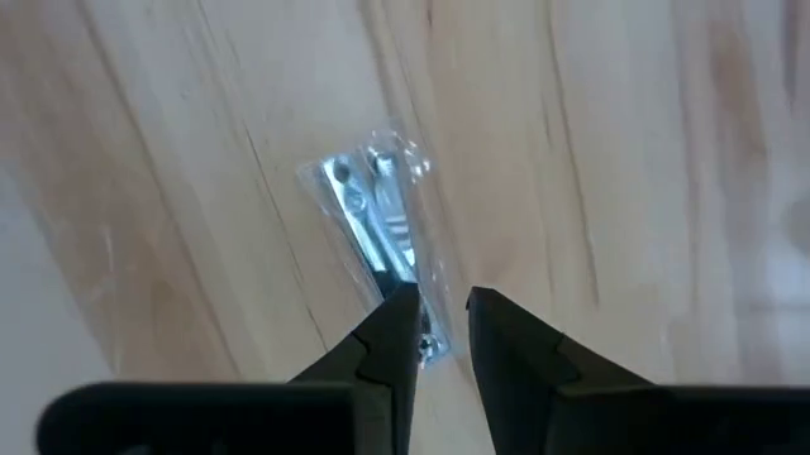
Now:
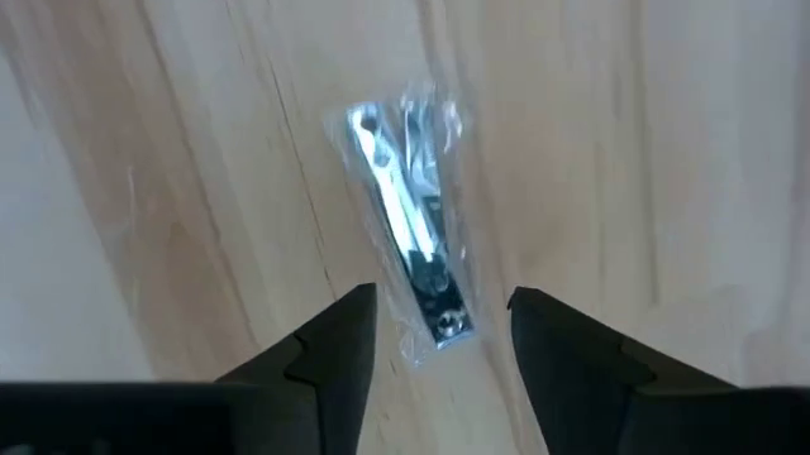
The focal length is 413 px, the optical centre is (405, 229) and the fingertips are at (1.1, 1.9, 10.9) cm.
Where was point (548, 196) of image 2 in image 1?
[501, 217]
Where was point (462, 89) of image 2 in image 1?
[421, 133]
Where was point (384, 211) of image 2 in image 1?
[360, 250]
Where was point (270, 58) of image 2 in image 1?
[243, 118]
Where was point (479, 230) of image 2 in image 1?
[445, 256]
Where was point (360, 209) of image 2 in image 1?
[339, 251]
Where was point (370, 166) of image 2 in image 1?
[344, 210]
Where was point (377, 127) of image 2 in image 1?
[349, 174]
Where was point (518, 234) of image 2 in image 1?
[479, 254]
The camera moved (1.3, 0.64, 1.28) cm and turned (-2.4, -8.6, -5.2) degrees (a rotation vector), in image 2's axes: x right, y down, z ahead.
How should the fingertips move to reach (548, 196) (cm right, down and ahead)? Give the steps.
In image 1: (501, 217)
Lens distortion: small
Without the rotation = (501, 217) rotated by (2.4, 8.6, 5.2) degrees = (571, 211)
Parallax in x = 571 − 548 = 23 px
Pixels from centre = 571 − 405 = 166 px
Depth = (focal length × move right − pixels from centre × move ahead) ÷ parallax = (413 × 1.3 − 166 × 1.28) ÷ 23 = (536.9 − 212.48) ÷ 23 = 324.42 ÷ 23 = 14.1 cm
Right of the camera = (x − centre x) × depth ÷ focal length = (548 − 405) × 14.1 ÷ 413 = 4.9 cm
Down from the camera = (y − centre y) × depth ÷ focal length = (196 − 229) × 14.1 ÷ 413 = -1.1 cm
Offset = (right, down, depth) − fingertips = (4.9, -1.1, 14.1) − (1.1, 1.9, 10.9) = (3.8, -3.0, 3.2) cm
Would the fingertips close on that exact spot? no
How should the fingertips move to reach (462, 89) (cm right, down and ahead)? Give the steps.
In image 1: (421, 133)
Lens distortion: small
Without the rotation = (421, 133) rotated by (2.4, 8.6, 5.2) degrees = (494, 117)
Parallax in x = 494 − 462 = 32 px
Pixels from centre = 494 − 405 = 89 px
Depth = (focal length × move right − pixels from centre × move ahead) ÷ parallax = (413 × 1.3 − 89 × 1.28) ÷ 32 = (536.9 − 113.92) ÷ 32 = 422.98 ÷ 32 = 13.2 cm
Right of the camera = (x − centre x) × depth ÷ focal length = (462 − 405) × 13.2 ÷ 413 = 1.8 cm
Down from the camera = (y − centre y) × depth ÷ focal length = (89 − 229) × 13.2 ÷ 413 = -4.5 cm
Offset = (right, down, depth) − fingertips = (1.8, -4.5, 13.2) − (1.1, 1.9, 10.9) = (0.7, -6.4, 2.3) cm
Would the fingertips close on that exact spot? no
